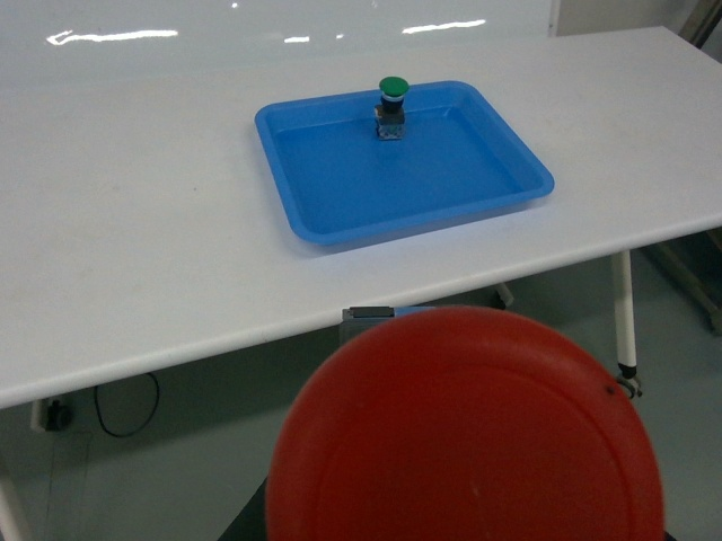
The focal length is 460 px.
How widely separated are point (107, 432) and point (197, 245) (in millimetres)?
793

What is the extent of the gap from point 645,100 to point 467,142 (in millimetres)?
353

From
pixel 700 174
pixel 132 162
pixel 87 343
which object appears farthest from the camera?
pixel 700 174

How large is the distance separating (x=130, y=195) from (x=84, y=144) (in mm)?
123

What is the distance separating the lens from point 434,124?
2.142 feet

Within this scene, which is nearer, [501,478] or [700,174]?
[501,478]

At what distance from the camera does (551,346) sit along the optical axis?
0.072 meters

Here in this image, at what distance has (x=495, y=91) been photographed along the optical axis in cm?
72.1

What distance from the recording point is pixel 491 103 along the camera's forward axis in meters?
0.699

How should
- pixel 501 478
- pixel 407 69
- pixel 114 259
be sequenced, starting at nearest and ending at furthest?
pixel 501 478 → pixel 114 259 → pixel 407 69

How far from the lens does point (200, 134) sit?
605 millimetres

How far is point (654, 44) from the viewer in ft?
2.865

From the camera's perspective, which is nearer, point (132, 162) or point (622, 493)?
point (622, 493)

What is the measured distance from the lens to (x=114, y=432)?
104.8 cm

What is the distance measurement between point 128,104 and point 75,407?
2.584ft

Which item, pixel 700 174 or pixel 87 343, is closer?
pixel 87 343

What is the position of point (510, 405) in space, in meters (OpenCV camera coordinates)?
(0.020, 0.018, 0.067)

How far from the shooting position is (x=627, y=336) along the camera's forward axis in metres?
1.146

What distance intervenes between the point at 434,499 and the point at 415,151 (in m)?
0.590

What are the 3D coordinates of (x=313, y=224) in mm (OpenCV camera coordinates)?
(-68, -65, 520)

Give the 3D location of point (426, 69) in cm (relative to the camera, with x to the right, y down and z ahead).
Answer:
(8.8, -34.9, 74.6)

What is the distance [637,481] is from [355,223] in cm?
47.3

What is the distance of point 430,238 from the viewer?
52.4cm
